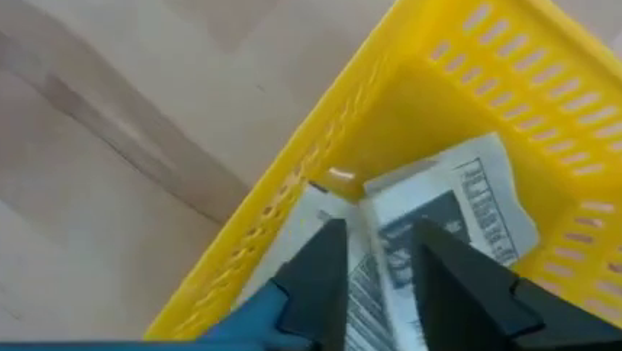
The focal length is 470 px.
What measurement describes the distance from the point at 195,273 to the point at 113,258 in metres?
0.067

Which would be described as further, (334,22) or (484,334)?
(334,22)

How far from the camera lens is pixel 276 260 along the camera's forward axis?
15.1 cm

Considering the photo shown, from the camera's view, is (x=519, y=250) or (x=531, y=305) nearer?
(x=531, y=305)

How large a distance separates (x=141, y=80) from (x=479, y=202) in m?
0.127

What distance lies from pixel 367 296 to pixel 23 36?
14.5 centimetres

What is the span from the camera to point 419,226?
3.98 inches

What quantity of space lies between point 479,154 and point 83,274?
5.66 inches

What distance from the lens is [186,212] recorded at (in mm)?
169

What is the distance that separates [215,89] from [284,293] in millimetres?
116

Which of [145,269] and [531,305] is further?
[145,269]

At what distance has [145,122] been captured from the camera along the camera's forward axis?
0.169 m

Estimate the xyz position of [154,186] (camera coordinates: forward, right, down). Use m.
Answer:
(0.169, -0.054, 0.004)

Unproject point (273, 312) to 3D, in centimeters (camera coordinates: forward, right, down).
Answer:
(6.6, -0.5, 1.9)

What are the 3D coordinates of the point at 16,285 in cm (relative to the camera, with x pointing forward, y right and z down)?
(16.4, -9.8, 3.6)

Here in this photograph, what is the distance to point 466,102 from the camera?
0.173 meters

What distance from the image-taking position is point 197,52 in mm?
171

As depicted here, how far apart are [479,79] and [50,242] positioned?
157 mm

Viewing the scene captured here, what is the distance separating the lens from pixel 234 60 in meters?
0.172

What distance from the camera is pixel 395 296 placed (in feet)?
0.488

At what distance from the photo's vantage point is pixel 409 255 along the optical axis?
0.151 meters
